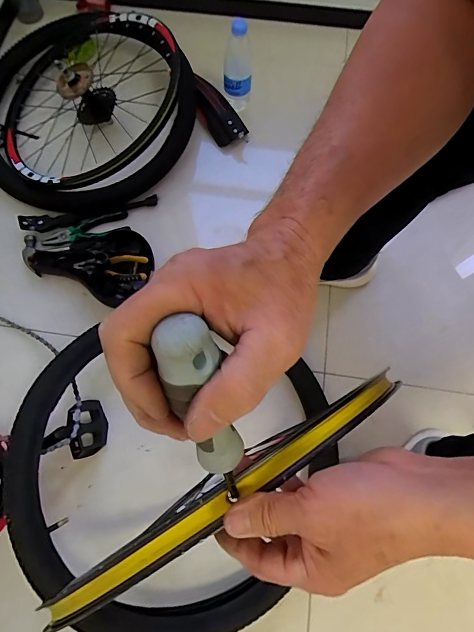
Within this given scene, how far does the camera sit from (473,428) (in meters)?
0.748

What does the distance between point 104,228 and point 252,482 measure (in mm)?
679

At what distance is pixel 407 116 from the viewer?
0.241 m

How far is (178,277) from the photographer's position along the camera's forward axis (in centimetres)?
17.9

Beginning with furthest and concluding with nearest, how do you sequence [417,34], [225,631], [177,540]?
[225,631] → [177,540] → [417,34]

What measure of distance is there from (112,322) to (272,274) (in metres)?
0.083

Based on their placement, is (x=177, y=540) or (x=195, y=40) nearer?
(x=177, y=540)

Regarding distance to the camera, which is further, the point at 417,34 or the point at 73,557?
the point at 73,557

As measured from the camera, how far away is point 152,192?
846mm

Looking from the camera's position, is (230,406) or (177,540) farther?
(177,540)

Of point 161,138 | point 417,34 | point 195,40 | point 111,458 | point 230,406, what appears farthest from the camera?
point 195,40

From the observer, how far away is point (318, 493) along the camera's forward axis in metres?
0.249

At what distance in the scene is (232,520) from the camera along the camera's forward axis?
0.266 meters

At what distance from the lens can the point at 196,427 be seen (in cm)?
18.0

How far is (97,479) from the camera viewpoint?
709 mm

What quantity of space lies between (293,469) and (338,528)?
0.061 meters

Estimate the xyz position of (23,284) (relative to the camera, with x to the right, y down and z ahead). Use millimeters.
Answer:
(-440, -66, 785)

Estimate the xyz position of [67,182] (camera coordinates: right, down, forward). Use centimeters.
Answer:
(-34.7, -27.4, 76.6)

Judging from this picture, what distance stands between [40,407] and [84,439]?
117 millimetres

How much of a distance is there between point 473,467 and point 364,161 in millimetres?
205

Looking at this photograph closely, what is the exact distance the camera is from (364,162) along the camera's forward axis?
242mm

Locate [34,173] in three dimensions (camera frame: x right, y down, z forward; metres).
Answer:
(-0.424, -0.299, 0.781)

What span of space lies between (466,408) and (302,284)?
0.703 metres
